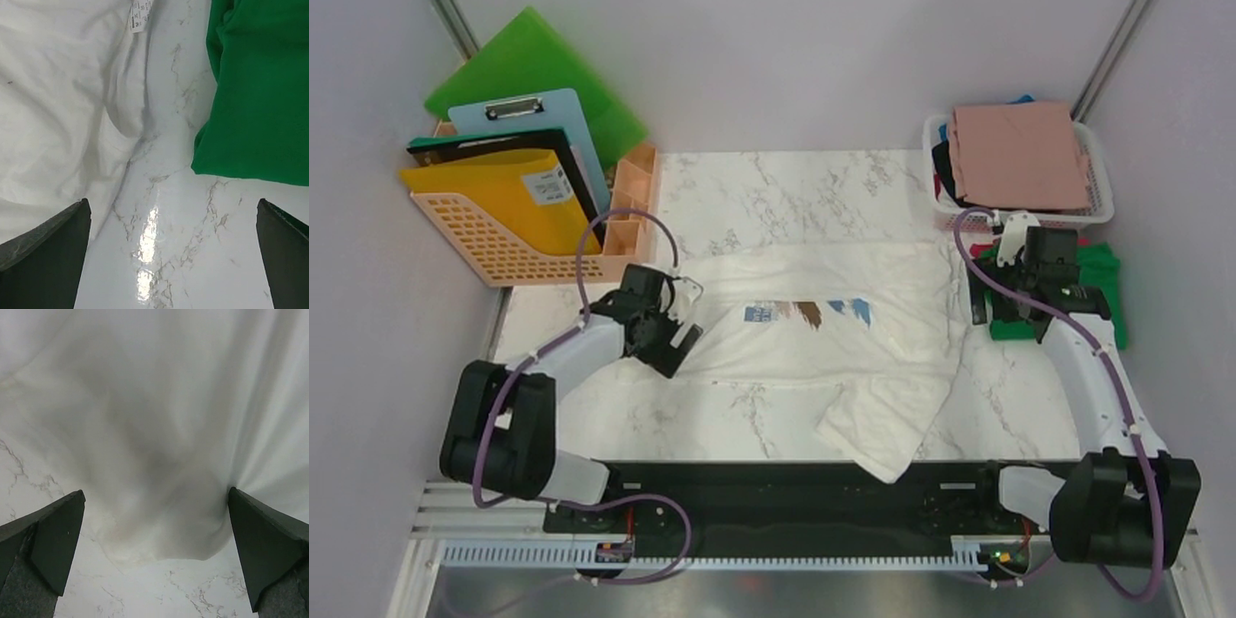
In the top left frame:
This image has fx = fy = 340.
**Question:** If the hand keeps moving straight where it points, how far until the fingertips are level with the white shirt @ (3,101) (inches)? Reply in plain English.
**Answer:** Moving straight along its axis, the tool tip reaches the level of the white shirt @ (3,101) after 4.5 inches.

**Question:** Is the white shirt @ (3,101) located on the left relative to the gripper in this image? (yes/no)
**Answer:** yes

